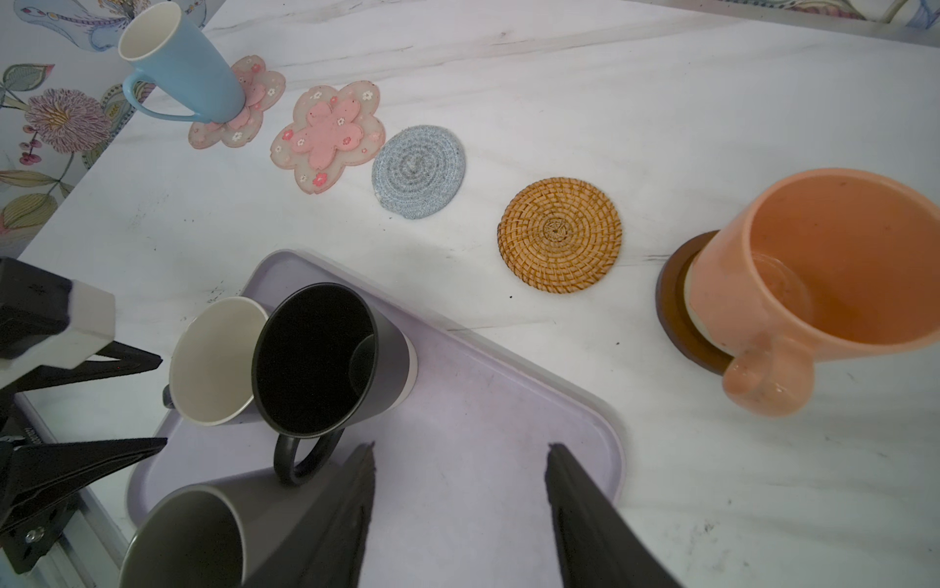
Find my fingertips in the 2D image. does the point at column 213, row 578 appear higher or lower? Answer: lower
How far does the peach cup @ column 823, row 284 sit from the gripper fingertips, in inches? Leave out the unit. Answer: 10.8
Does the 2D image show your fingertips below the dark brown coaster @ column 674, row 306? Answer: yes
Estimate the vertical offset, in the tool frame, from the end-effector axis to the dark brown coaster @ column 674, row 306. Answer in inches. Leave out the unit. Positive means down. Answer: 1.7
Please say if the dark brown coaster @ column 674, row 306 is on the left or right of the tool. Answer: right
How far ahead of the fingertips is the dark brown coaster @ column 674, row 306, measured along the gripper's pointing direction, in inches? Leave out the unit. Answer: 6.3
